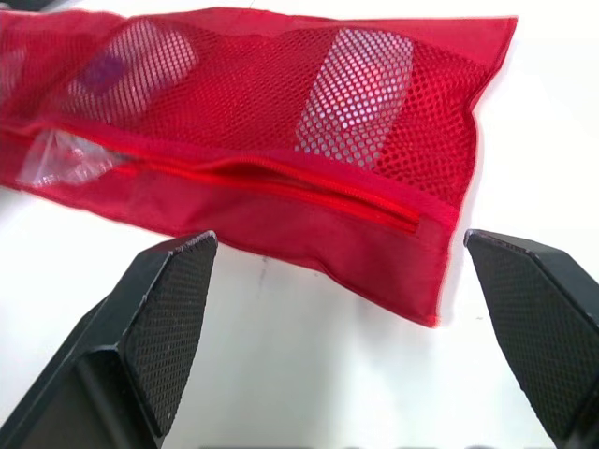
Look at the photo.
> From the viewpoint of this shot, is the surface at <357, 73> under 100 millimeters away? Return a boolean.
false
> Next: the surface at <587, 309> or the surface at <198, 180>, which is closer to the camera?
the surface at <587, 309>
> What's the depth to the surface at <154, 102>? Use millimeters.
~217 millimeters
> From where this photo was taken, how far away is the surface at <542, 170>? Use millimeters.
~168 millimeters
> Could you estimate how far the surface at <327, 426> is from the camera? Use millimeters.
~142 millimeters
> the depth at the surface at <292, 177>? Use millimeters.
~171 millimeters
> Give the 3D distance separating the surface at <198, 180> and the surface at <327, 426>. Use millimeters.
~130 millimeters
